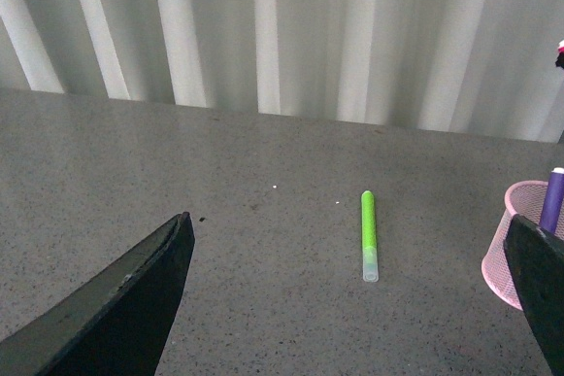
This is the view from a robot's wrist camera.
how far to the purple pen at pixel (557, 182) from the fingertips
345 mm
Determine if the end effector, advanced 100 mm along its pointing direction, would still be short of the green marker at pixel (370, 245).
yes
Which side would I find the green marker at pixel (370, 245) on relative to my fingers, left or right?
right
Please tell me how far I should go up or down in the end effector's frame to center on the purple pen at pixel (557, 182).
140 mm down
